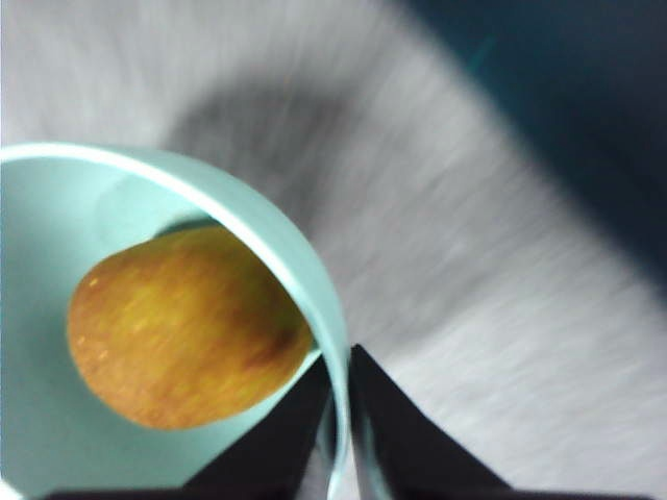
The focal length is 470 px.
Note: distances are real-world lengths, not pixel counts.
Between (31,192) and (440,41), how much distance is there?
0.12 m

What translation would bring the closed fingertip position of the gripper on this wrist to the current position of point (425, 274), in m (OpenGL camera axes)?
(0.030, 0.020, -0.051)

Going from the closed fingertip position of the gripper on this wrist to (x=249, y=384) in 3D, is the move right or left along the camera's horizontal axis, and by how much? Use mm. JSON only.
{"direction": "left", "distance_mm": 25}

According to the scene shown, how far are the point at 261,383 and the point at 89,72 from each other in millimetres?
121

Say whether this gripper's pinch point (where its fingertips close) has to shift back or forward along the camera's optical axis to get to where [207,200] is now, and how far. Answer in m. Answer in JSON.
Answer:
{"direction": "back", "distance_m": 0.034}

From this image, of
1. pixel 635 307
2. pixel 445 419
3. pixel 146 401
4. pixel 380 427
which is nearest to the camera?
pixel 380 427

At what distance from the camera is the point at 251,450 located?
0.248ft

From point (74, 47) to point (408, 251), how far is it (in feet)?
0.44

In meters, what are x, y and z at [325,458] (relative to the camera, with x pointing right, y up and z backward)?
(-0.003, -0.043, -0.097)

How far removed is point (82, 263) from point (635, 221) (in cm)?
18.1

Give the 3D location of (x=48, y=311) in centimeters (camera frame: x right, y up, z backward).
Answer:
(-9.1, -2.0, -14.7)

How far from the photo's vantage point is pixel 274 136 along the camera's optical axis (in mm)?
162

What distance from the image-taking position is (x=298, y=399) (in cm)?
9.2

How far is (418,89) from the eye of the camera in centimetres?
15.1

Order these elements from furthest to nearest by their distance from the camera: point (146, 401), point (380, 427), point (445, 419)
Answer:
point (445, 419)
point (146, 401)
point (380, 427)

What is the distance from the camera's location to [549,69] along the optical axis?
142 millimetres

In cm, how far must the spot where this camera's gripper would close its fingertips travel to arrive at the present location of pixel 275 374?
1.9

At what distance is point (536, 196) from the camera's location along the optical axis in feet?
0.52

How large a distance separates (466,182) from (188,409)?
0.365ft

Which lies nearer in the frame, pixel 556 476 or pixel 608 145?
pixel 608 145

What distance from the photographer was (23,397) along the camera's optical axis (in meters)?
0.14

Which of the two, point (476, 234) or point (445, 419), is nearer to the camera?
point (476, 234)

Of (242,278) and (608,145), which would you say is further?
(608,145)

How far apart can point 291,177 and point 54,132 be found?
8.6 cm

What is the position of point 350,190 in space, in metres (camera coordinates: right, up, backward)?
(0.003, 0.021, -0.166)

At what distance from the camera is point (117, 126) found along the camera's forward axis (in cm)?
16.6

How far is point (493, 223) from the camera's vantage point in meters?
0.17
